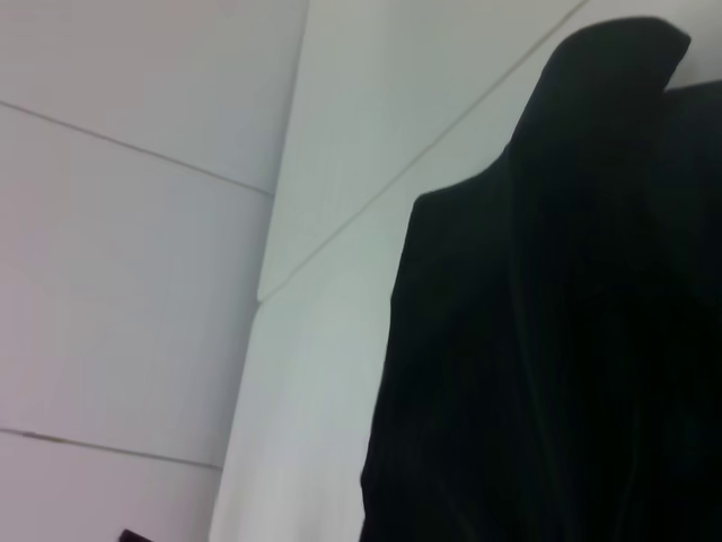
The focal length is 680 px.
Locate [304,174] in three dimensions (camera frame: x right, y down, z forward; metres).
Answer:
(-0.081, -0.126, 0.872)

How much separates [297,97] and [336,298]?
505 millimetres

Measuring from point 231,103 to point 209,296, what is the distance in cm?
29.7

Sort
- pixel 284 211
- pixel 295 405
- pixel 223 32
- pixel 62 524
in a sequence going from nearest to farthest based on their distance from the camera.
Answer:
pixel 295 405
pixel 62 524
pixel 284 211
pixel 223 32

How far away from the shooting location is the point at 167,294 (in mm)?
904

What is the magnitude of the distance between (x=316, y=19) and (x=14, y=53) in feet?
1.412

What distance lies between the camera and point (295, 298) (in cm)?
75.6

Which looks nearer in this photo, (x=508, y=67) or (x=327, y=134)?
(x=508, y=67)

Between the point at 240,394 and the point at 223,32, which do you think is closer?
the point at 240,394

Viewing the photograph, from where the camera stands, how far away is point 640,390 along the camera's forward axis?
0.856 ft

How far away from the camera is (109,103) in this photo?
36.75 inches

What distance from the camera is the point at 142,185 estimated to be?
0.925m

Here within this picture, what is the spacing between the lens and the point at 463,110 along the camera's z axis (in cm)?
50.7

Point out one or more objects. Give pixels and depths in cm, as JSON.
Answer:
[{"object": "pale wall", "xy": [137, 226], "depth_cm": 90.8}]

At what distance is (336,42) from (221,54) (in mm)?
216

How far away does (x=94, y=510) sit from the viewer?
0.807m

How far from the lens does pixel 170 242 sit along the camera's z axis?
92.3cm

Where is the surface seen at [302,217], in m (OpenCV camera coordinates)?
(-0.078, -0.067, 0.815)
